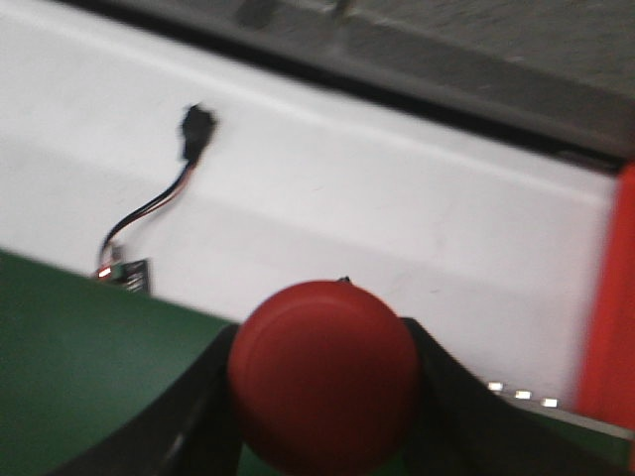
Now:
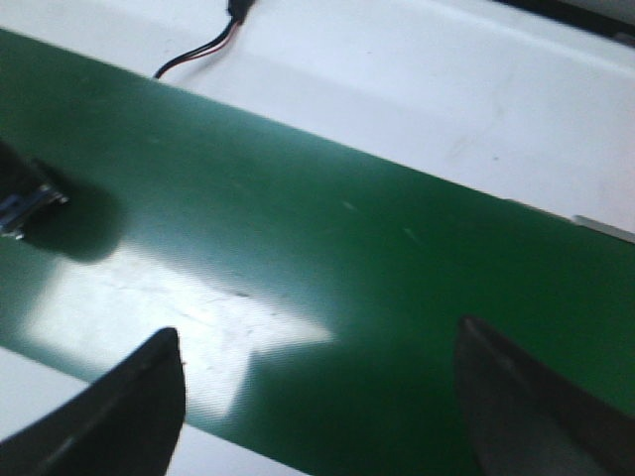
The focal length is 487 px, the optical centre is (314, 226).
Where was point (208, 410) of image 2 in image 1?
out of view
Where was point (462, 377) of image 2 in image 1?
on the gripper
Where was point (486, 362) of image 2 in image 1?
on the gripper
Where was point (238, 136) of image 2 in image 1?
[177, 326]
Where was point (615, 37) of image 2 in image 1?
[558, 154]
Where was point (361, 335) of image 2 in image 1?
out of view
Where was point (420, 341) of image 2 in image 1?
out of view
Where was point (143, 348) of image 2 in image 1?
on the gripper
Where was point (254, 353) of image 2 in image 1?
out of view
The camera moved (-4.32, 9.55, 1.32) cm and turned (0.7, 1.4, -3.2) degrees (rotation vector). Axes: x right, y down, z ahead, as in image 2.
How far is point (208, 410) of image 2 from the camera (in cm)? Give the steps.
Same point in image 1: out of view, so can't triangulate
Depth by eye ≈ 20.9 cm
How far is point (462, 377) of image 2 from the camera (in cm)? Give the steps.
Same point in image 1: it moves with the camera, so can't triangulate
Depth by eye ≈ 11.1 cm
